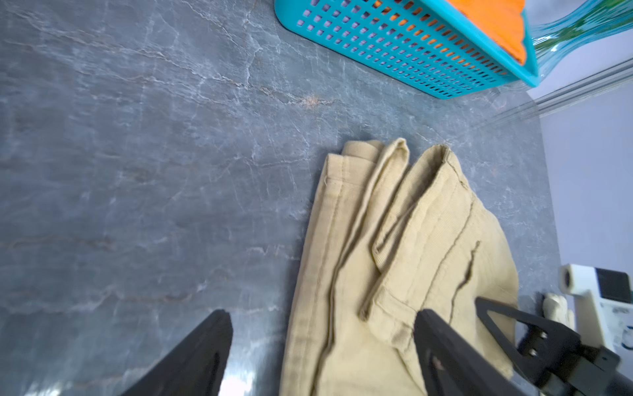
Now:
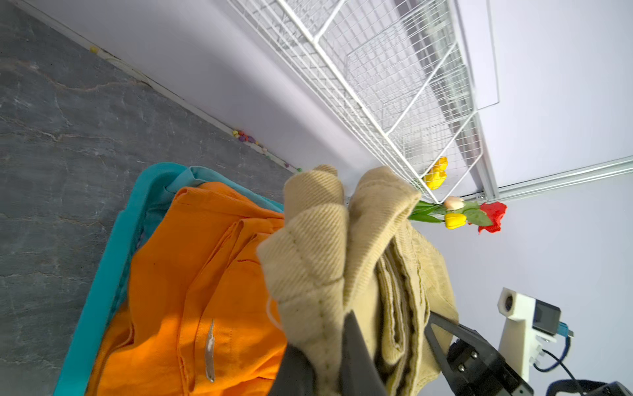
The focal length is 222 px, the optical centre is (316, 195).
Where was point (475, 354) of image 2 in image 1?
moved
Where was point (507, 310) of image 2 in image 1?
moved
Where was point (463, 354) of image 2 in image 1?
moved
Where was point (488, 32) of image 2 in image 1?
out of view
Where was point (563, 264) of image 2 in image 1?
out of view
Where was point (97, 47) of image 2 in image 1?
out of view
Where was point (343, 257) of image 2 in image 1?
moved
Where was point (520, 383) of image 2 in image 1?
moved
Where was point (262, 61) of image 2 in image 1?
out of view
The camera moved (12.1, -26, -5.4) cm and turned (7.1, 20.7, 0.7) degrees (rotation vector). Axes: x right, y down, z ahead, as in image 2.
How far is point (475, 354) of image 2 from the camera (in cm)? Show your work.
Match in image 1: it moved, so can't triangulate
Estimated depth ≈ 24.8 cm
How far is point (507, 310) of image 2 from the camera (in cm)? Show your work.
Match in image 1: it moved, so can't triangulate
Estimated depth ≈ 26.1 cm
